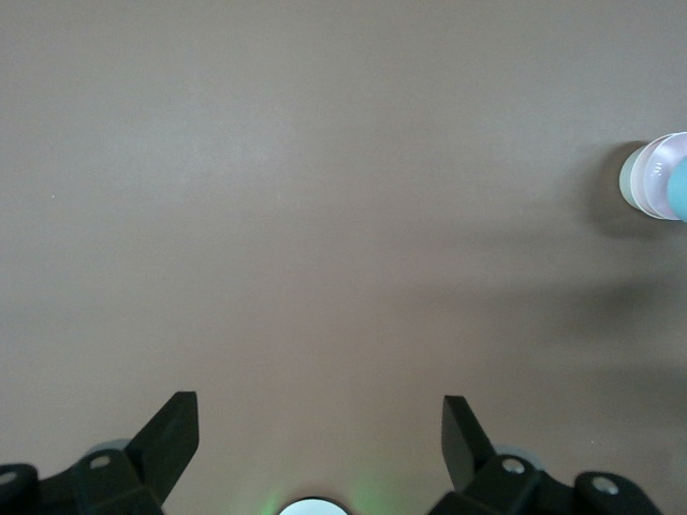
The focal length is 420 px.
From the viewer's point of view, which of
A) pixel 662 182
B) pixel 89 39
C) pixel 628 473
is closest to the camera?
pixel 662 182

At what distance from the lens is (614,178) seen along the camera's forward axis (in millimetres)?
617

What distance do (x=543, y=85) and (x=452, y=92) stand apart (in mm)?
132

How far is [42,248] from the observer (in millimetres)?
638

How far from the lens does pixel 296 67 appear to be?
0.59 metres

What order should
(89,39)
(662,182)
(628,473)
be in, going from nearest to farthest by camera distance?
(662,182)
(89,39)
(628,473)

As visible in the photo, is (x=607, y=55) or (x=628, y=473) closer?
(x=607, y=55)

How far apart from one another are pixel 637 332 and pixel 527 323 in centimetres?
17.5

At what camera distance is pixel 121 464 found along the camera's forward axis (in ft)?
0.37

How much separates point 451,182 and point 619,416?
1.558 feet

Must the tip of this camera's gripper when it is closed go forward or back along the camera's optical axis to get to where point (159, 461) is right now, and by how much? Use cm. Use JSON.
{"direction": "back", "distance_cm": 4.2}

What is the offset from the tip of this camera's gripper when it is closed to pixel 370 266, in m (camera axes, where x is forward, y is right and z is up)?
(0.475, 0.047, 0.055)

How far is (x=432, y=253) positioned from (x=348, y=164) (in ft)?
0.60

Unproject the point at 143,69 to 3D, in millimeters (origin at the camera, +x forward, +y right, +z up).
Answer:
(595, -294, 279)

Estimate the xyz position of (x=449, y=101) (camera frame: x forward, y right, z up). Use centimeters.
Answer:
(60.1, 14.8, 23.3)

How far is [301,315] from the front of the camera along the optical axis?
65.3cm

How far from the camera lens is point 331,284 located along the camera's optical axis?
64.4 centimetres

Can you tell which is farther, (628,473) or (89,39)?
(628,473)

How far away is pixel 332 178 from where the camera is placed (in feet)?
2.03

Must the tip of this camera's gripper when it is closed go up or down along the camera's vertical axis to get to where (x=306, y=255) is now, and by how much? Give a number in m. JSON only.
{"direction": "up", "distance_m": 0.072}

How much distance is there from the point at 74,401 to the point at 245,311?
0.33 m

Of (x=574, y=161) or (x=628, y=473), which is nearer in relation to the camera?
(x=574, y=161)

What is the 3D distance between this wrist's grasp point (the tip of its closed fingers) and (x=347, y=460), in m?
0.59

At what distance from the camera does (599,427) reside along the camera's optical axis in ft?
2.22

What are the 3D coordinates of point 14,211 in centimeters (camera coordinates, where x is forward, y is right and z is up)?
(62.9, -50.7, 7.7)

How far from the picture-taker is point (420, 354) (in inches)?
26.01

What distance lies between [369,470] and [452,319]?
292 mm
